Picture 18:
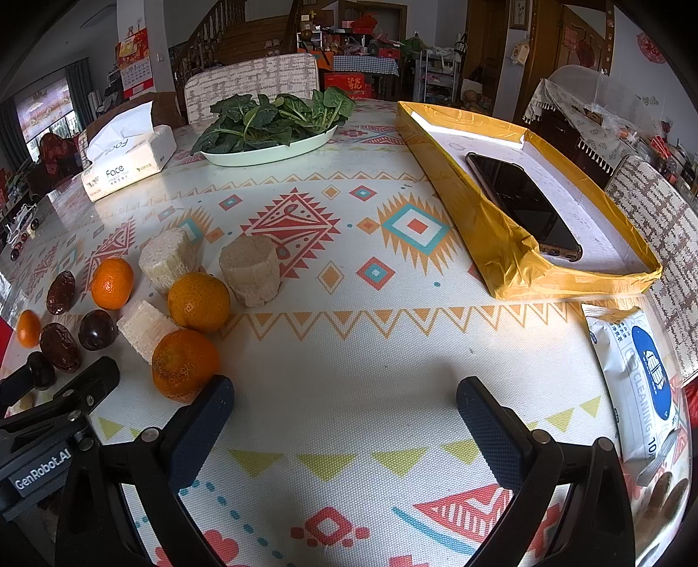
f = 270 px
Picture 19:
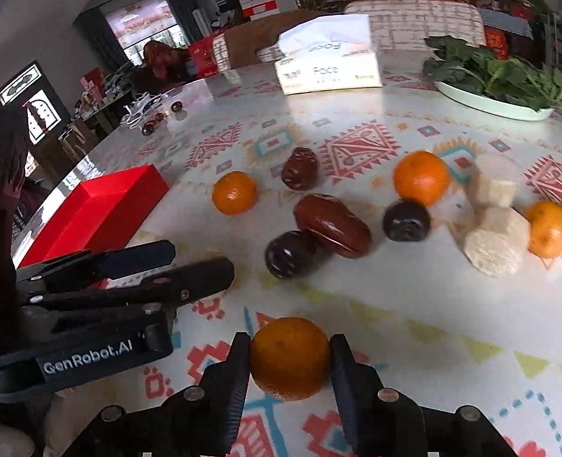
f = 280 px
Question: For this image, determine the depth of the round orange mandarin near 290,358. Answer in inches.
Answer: 3.7

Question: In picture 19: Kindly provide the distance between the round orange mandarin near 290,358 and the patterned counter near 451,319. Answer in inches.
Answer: 3.1

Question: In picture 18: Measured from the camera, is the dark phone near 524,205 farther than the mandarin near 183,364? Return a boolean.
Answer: True

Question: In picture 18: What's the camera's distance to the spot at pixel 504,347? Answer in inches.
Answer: 4.8

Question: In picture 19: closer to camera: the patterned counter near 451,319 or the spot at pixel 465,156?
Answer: patterned counter near 451,319

